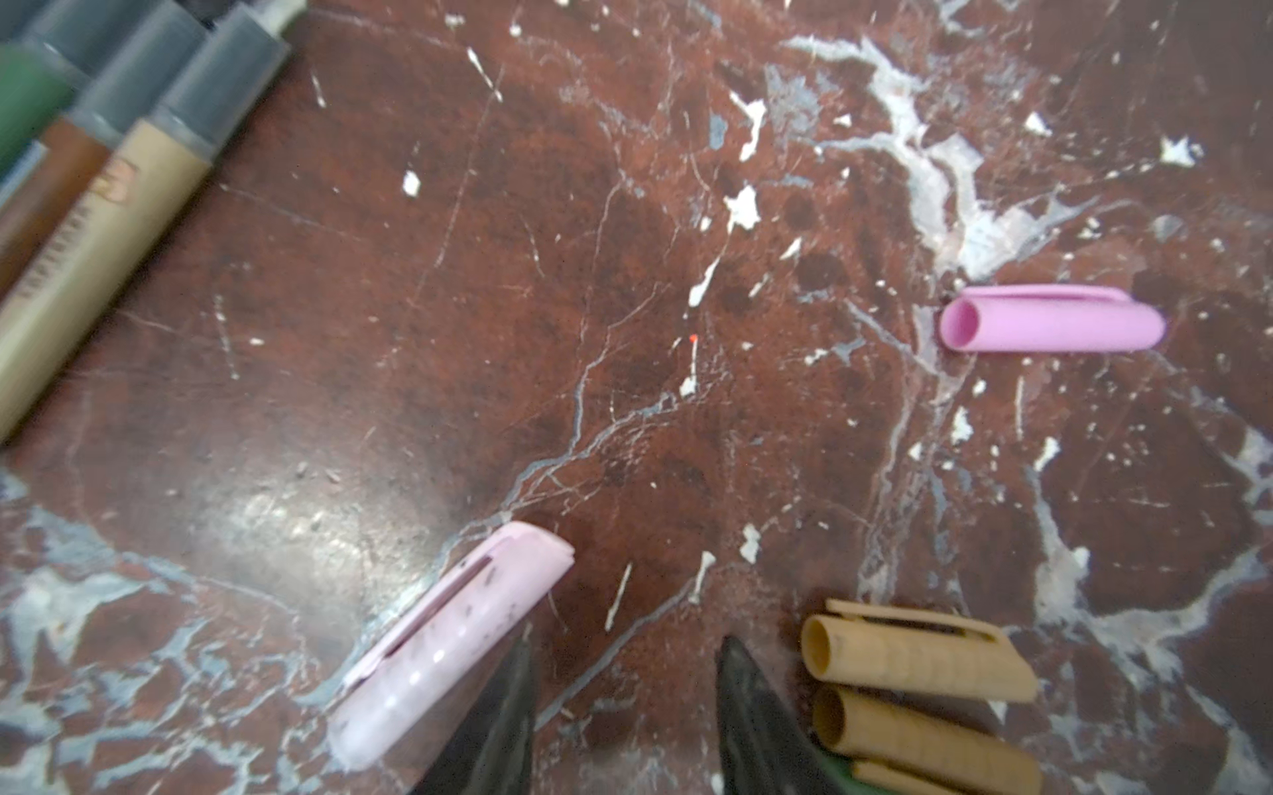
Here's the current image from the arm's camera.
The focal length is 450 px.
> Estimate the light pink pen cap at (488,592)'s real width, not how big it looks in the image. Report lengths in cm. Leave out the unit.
2
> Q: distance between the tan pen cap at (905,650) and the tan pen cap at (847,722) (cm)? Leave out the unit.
2
